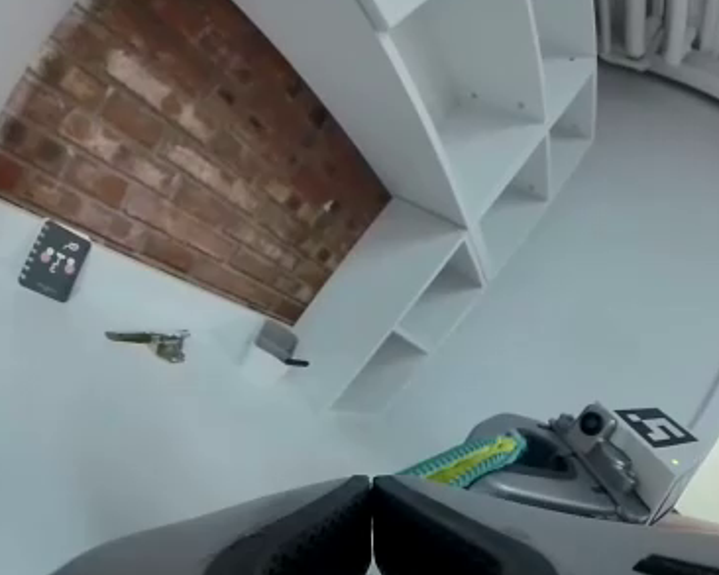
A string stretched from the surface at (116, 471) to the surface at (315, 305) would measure 0.552 m.
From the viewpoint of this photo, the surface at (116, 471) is 0.204 m away.
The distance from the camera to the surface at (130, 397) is 0.297 m.
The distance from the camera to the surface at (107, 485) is 0.184 m.
